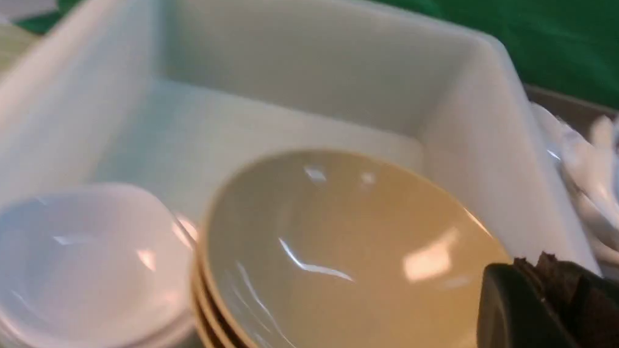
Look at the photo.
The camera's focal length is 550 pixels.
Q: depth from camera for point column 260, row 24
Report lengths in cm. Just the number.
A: 60.9
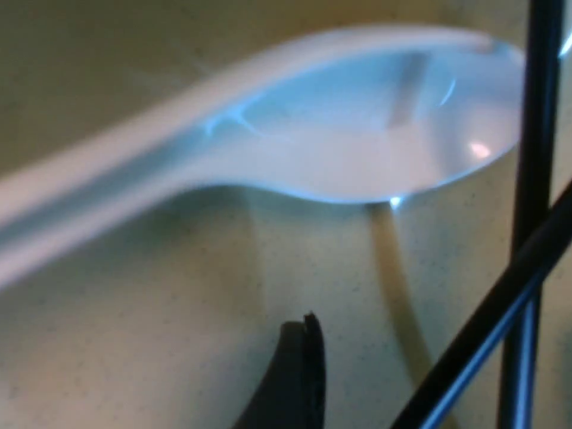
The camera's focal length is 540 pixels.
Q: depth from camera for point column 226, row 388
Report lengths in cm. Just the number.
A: 13.5
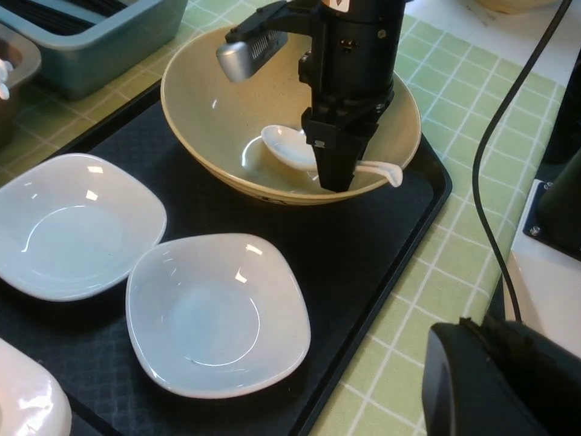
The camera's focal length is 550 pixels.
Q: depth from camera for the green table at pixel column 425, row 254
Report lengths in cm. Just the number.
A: 49.1
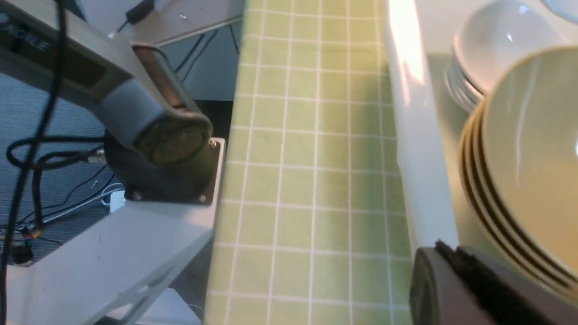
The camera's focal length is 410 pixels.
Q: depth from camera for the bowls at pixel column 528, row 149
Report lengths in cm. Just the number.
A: 40.8
